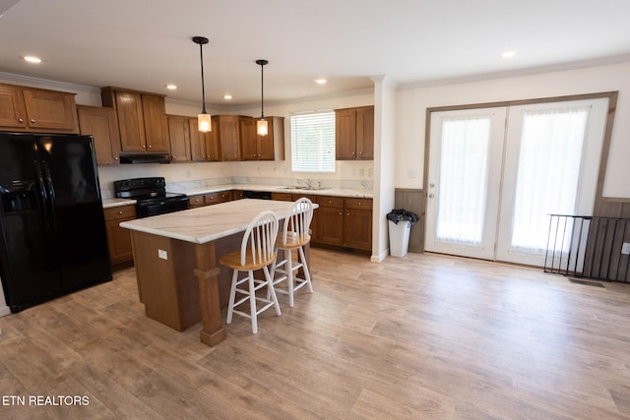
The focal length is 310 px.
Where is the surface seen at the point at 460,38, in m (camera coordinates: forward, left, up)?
(2.67, -1.26, 1.49)

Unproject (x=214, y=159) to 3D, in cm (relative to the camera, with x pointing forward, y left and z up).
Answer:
(572, 188, 93)

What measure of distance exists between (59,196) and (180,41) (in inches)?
82.3

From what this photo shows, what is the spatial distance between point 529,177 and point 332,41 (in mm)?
2988

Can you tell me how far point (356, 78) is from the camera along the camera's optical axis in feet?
13.2

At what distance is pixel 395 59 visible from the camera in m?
3.24

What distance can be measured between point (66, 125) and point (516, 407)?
5.00 meters

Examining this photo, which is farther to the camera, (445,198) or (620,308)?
(445,198)

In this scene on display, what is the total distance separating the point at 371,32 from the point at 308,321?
2.55 metres

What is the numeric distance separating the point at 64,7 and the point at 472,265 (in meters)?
4.81

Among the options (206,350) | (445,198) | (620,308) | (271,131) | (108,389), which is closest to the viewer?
(108,389)

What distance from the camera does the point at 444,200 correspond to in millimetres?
4445

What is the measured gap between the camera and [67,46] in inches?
107

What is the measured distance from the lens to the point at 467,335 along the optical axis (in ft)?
8.37

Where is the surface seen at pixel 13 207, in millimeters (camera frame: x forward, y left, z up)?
(2951, 2897, 28)

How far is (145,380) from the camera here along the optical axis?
6.88 ft

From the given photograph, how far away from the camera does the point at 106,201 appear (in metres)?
4.20

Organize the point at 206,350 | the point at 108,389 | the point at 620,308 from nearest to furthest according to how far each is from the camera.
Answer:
the point at 108,389 → the point at 206,350 → the point at 620,308

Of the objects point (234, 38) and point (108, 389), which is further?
point (234, 38)

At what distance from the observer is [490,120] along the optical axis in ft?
13.0

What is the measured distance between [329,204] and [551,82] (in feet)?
10.3

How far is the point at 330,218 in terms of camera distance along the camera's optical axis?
4.79 metres

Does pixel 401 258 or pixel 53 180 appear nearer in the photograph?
pixel 53 180
